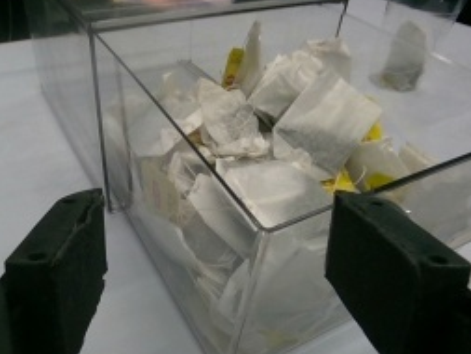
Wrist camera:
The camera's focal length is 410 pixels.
distant one of the tea bag located at (328, 120), the box located at (226, 207) ... the tea bag
